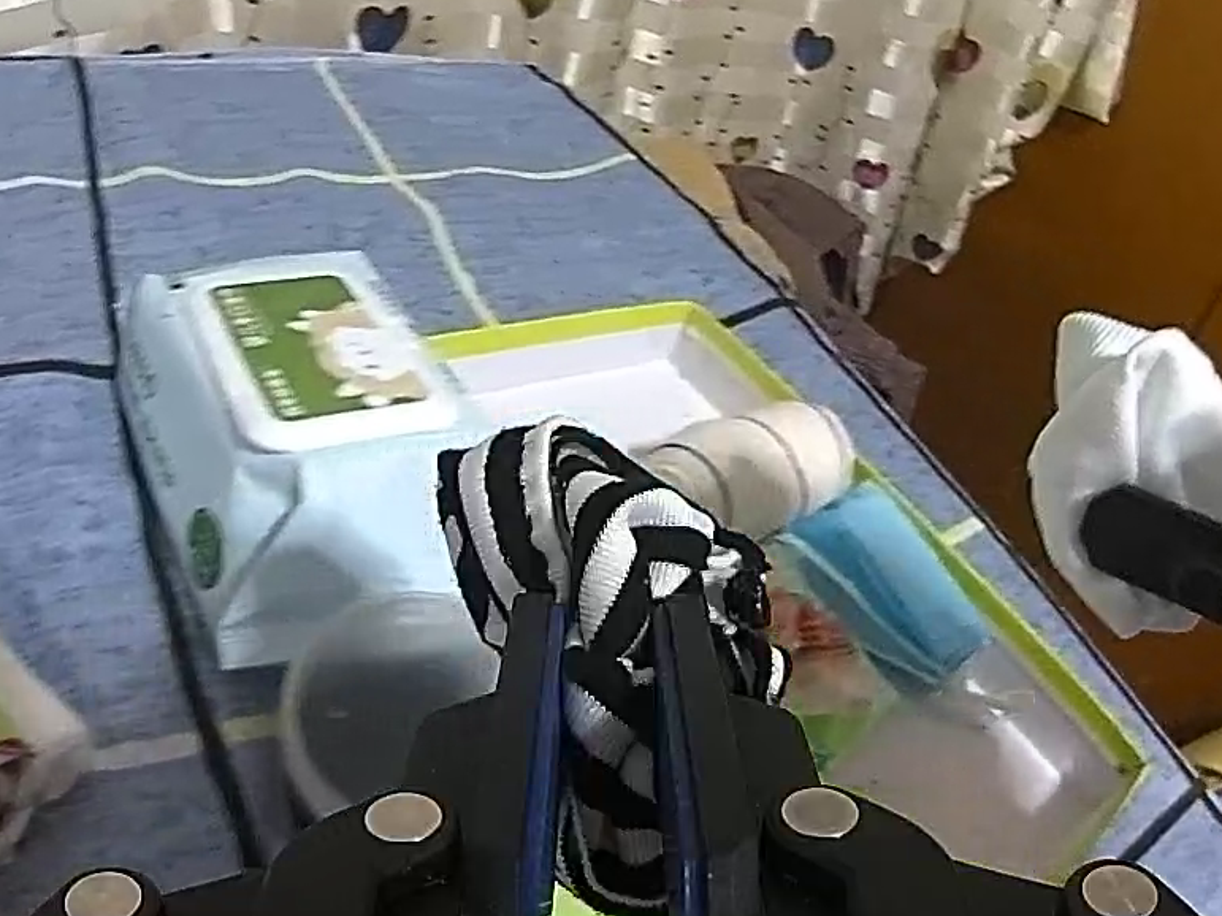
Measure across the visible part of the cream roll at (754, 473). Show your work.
True span ≈ 4.7 cm
Opposite edges: (726, 414), (781, 531)
Span in the image = √((781 − 726)² + (531 − 414)²) = 129 px
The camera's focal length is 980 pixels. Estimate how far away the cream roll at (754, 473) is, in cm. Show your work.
Depth = focal length × true span / span in the image = 980 × 4.7 / 129 = 35.7 cm
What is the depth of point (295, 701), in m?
0.20
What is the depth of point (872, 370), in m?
0.90
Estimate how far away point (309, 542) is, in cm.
24.3
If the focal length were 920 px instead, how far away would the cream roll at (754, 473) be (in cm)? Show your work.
Depth = focal length × true span / span in the image = 920 × 4.7 / 129 = 33.5 cm
